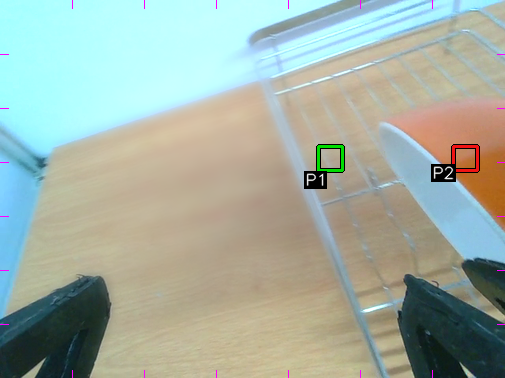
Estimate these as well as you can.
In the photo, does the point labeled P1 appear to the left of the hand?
nope
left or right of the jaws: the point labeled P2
right
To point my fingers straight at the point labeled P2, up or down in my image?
up
